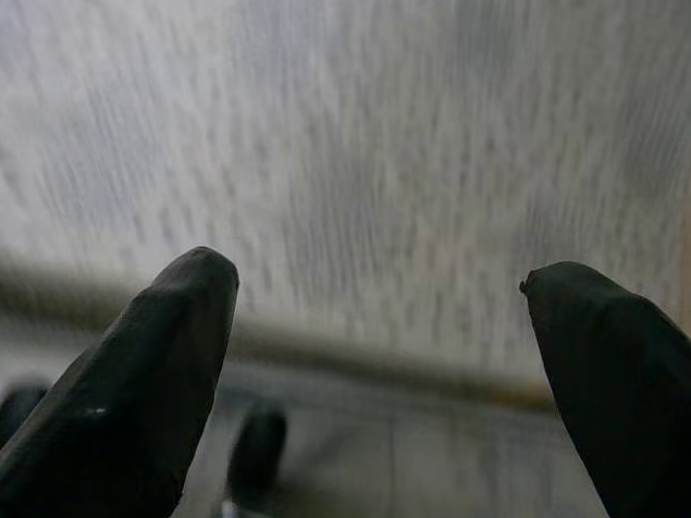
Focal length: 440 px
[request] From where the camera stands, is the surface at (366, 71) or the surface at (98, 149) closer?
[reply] surface at (98, 149)
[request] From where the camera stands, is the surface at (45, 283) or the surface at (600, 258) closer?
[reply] surface at (45, 283)
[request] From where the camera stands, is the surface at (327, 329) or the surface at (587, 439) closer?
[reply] surface at (587, 439)
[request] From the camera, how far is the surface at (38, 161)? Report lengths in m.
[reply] 0.296
